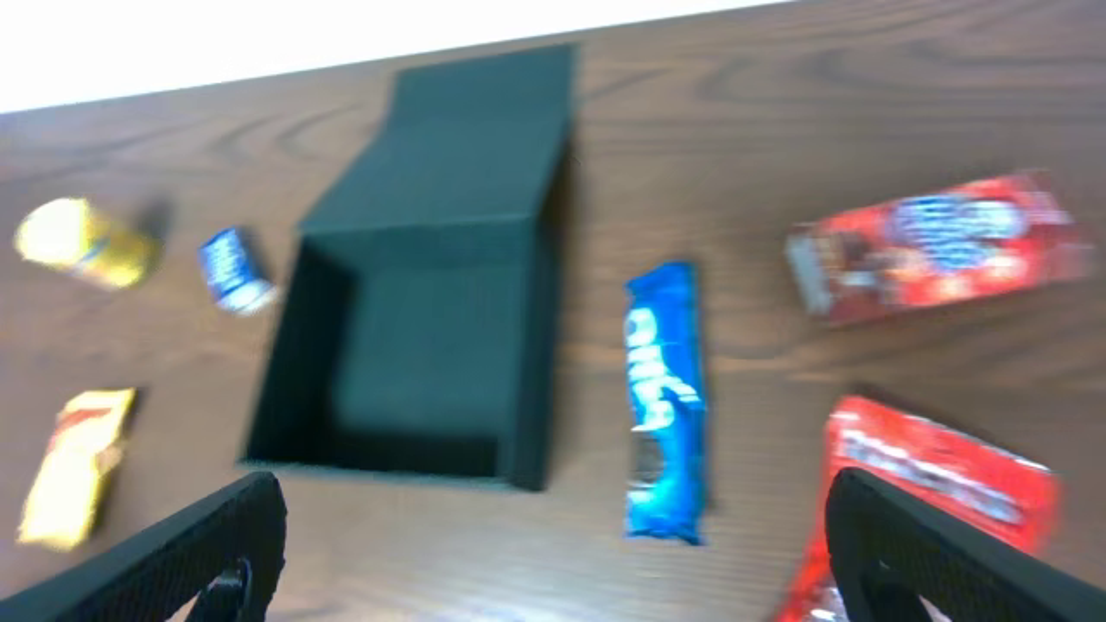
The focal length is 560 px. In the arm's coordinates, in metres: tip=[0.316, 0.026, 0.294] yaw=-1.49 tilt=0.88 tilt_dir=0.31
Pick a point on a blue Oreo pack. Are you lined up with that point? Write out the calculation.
Blue Oreo pack: pixel (666, 498)
Spot straight below the gripper: (673, 546)
Error right in the image ≈ 0.001 m
Error up in the image ≈ 0.026 m
Image right, in the arm's axes = (cos(yaw), sin(yaw)) = (cos(-1.49), sin(-1.49)) = (0.081, -0.997)
Image up, in the arm's axes = (-sin(yaw), cos(yaw)) = (0.997, 0.081)
Move = error right · image right + error up · image up = 0.001 · (0.081, -0.997) + 0.026 · (0.997, 0.081) = (0.026, 0.001) m
Goal = tip + move = (0.316, 0.026) + (0.026, 0.001) = (0.342, 0.027) m
Distance to move = √(0.026² + 0.001²) = 0.026 m
Lined up (within 0.02 m)? 0.026 ≥ 0.02, so no
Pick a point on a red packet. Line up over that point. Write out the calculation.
Red packet: pixel (977, 241)
Spot straight below the gripper: (673, 546)
Error right in the image ≈ 0.198 m
Error up in the image ≈ 0.169 m
Image right, in the arm's axes = (cos(yaw), sin(yaw)) = (cos(-1.49), sin(-1.49)) = (0.081, -0.997)
Image up, in the arm's axes = (-sin(yaw), cos(yaw)) = (0.997, 0.081)
Move = error right · image right + error up · image up = 0.198 · (0.081, -0.997) + 0.169 · (0.997, 0.081) = (0.185, -0.184) m
Goal = tip + move = (0.316, 0.026) + (0.185, -0.184) = (0.501, -0.158) m
Distance to move = √(0.185² + (-0.184)²) = 0.261 m
Lined up already (within 0.02 m)? 0.261 ≥ 0.02, so no
